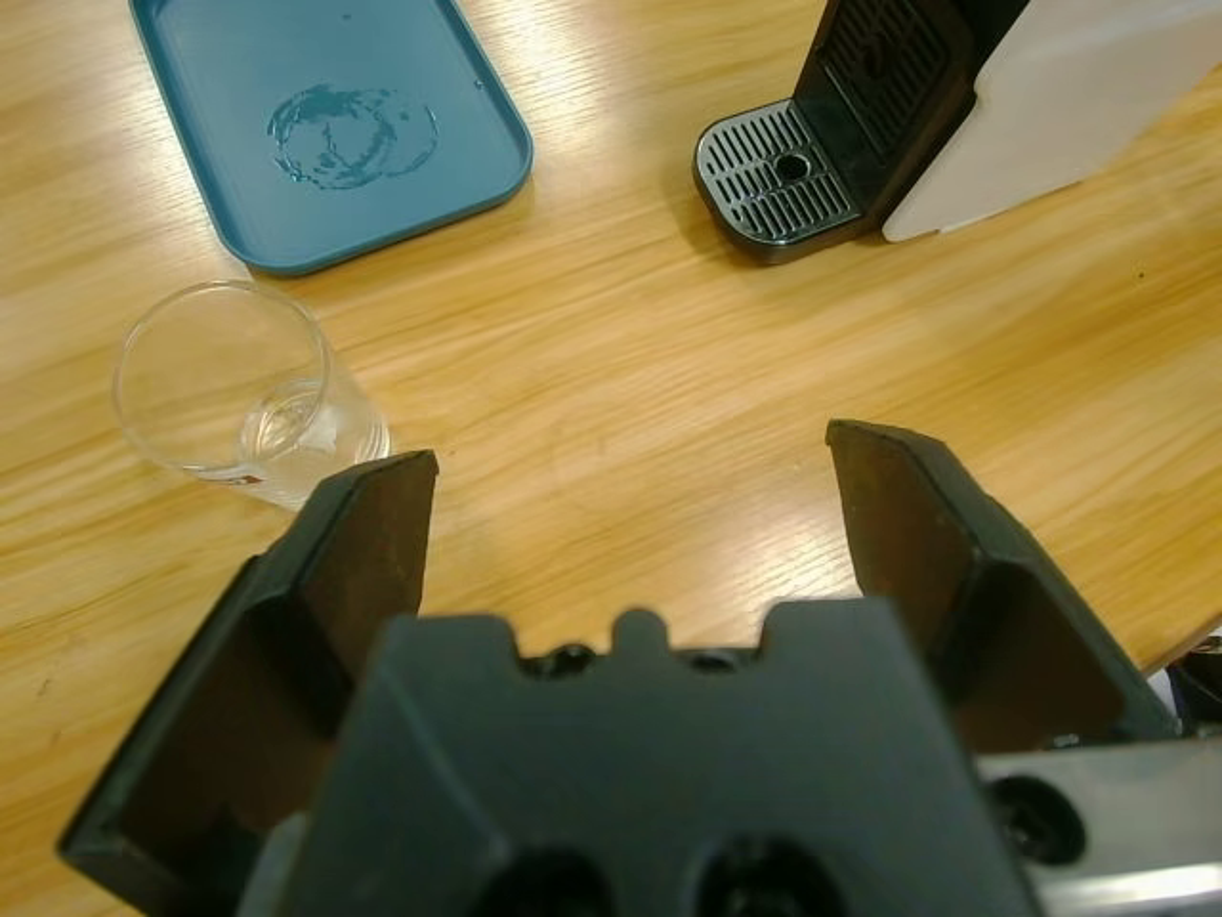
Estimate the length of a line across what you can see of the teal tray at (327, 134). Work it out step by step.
Actual size: about 17.1 cm
Edge pixels: (184, 149), (478, 45)
Size in pixels = sqrt((478 - 184)^2 + (149 - 45)^2) = 312 px
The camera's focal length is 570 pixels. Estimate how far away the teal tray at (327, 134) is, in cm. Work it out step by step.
Distance = focal length * actual size / size in pixels = 570 * 17.1 / 312 = 31.2 cm
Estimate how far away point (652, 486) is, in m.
0.290
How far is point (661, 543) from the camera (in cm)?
28.4
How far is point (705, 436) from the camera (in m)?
0.299
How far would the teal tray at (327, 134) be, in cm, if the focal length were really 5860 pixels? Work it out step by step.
Distance = focal length * actual size / size in pixels = 5860 * 17.1 / 312 = 321.2 cm
